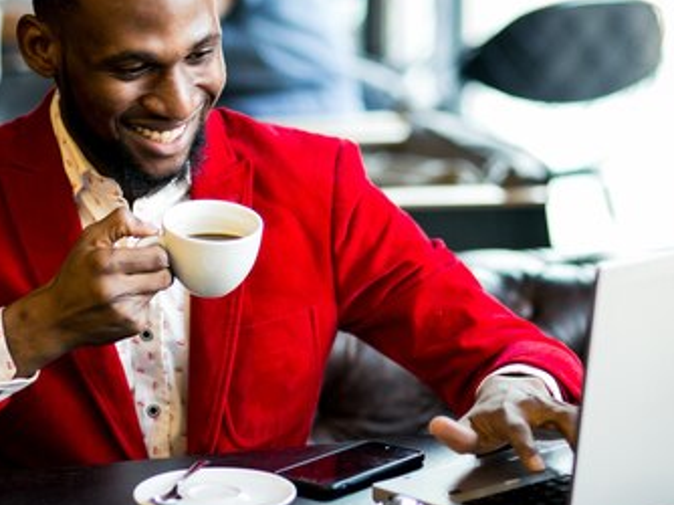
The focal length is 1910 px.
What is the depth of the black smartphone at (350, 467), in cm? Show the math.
Opposite edges: (299, 491), (418, 449)
True size across the view ≈ 12.8 cm
Apparent size = √((418 − 299)² + (491 − 449)²) = 126 px
Distance = focal length × true size / apparent size = 1910 × 12.8 / 126 = 194.0 cm
